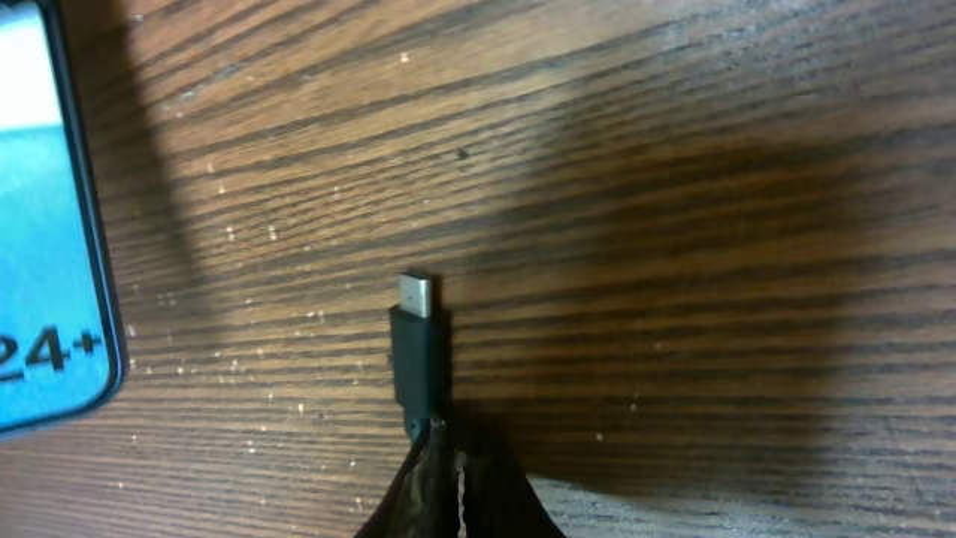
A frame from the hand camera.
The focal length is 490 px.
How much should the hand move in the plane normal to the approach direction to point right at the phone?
Left 8.3 centimeters and up 2.0 centimeters
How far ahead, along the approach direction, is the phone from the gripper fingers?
1.1 centimeters
